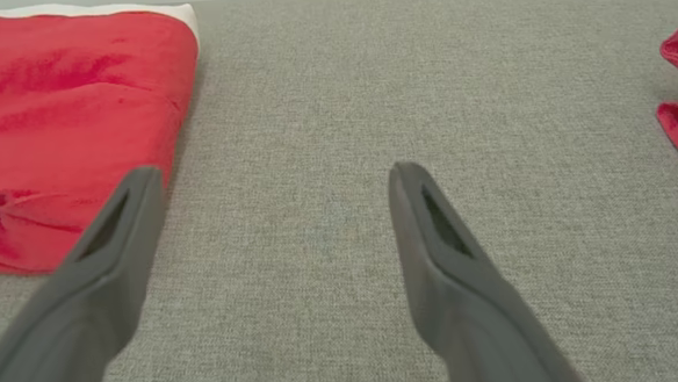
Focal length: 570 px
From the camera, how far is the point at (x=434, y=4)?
around 15.8 in

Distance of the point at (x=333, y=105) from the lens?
around 11.7 in

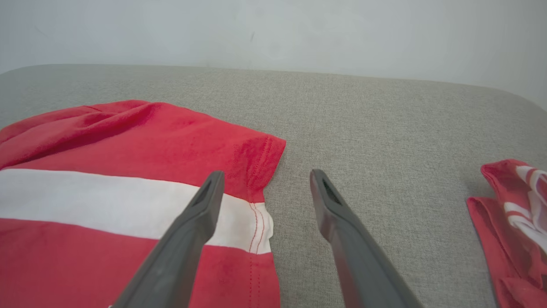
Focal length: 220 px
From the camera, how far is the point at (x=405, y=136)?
around 9.1 in

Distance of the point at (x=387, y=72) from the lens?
around 18.8 in

